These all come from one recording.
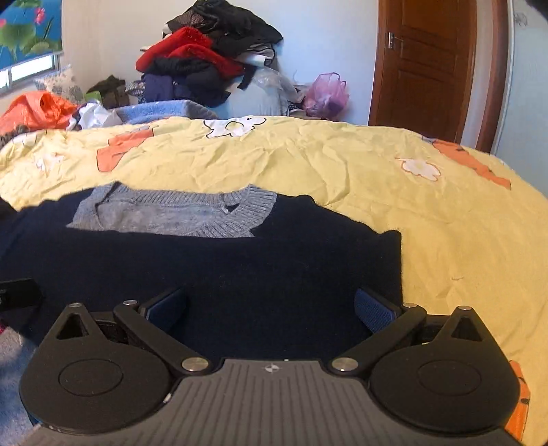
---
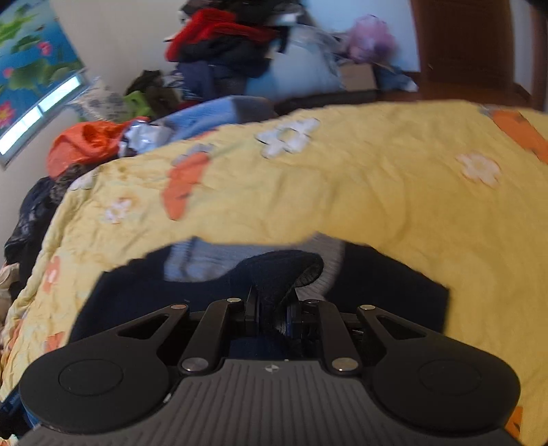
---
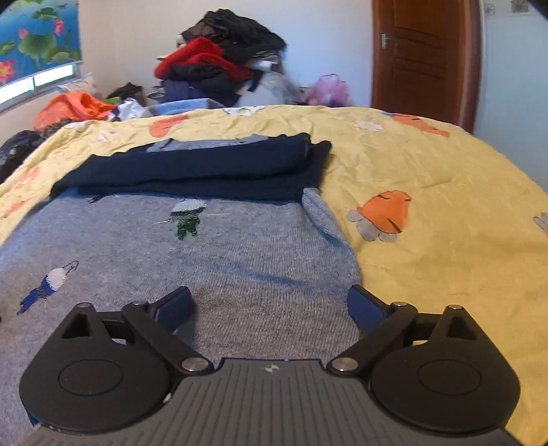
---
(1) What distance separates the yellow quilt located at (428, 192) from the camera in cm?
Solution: Approx. 23.8 centimeters.
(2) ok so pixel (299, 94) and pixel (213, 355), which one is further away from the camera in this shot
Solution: Pixel (299, 94).
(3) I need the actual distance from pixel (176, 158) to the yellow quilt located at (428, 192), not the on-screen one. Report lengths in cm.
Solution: Approx. 30.1 centimeters.
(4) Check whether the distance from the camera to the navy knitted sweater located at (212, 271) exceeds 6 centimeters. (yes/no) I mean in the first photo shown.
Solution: Yes.
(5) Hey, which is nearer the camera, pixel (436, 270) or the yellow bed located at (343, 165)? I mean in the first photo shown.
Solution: Pixel (436, 270).
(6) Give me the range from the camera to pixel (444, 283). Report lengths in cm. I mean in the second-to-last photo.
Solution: Approx. 18.2 centimeters.
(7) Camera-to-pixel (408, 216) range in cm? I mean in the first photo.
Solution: Approx. 20.8 centimeters.
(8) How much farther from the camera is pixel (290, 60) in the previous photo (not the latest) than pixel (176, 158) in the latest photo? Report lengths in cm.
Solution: 93.7 centimeters.
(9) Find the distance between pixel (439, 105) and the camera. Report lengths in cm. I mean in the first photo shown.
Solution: Approx. 159.1 centimeters.
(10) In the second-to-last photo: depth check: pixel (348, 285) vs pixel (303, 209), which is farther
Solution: Pixel (303, 209).
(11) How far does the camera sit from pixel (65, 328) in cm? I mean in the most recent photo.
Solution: Approx. 6.0 centimeters.
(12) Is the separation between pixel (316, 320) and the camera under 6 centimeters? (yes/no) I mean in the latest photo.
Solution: No.
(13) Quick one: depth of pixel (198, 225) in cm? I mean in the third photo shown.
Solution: Approx. 20.9 centimeters.
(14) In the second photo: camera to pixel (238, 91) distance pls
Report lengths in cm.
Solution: Approx. 129.9 centimeters.
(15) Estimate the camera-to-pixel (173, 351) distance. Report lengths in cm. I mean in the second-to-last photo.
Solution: Approx. 6.8 centimeters.
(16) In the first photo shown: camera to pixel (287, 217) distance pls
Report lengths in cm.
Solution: Approx. 20.1 centimeters.
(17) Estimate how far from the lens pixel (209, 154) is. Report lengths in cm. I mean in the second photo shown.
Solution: Approx. 43.5 centimeters.
